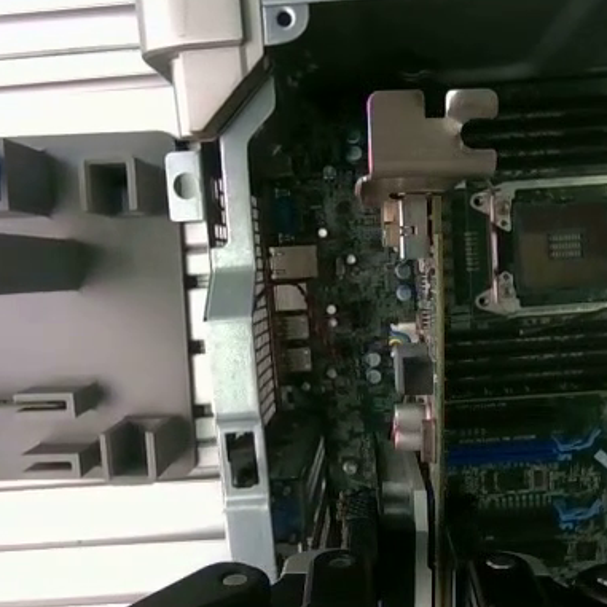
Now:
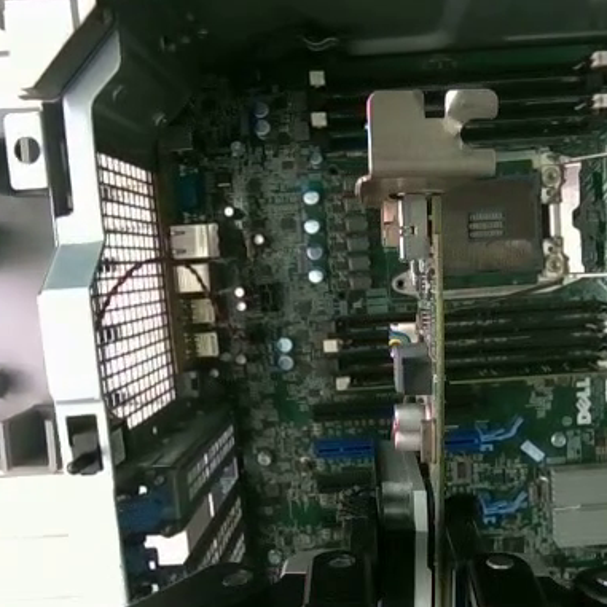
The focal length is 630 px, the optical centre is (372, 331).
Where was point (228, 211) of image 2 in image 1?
[322, 232]
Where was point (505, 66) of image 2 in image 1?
[587, 95]
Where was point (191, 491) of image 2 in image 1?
[309, 501]
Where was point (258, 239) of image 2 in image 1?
[351, 259]
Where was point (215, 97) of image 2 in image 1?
[308, 124]
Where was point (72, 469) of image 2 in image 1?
[237, 482]
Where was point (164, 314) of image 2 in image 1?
[268, 331]
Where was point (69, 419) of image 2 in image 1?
[227, 435]
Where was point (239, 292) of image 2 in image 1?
[331, 309]
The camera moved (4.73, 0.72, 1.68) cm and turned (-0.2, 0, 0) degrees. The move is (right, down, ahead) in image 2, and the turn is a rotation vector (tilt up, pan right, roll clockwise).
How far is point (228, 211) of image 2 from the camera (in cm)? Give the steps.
In image 1: (322, 232)
Lens distortion: small
With the camera's turn undone = (322, 232) rotated by (0.2, 0, 0) degrees = (322, 230)
Shift in x = 322 - 228 = 94 px
Pixels from centre = 322 - 372 = -50 px
Depth = (focal length * move right - pixels from centre * move ahead) / shift = (630 * 4.73 - (-50) * 1.68) / 94 = (2979.9 - (-84)) / 94 = 3063.9 / 94 = 32.6 cm
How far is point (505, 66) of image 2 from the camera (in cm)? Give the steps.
In image 1: (587, 95)
Lens distortion: small
With the camera's turn undone = (587, 95) rotated by (0.2, 0, 0) degrees = (587, 92)
Shift in x = 587 - 505 = 82 px
Pixels from centre = 587 - 372 = 215 px
Depth = (focal length * move right - pixels from centre * move ahead) / shift = (630 * 4.73 - 215 * 1.68) / 82 = (2979.9 - 361.2) / 82 = 2618.7 / 82 = 31.9 cm
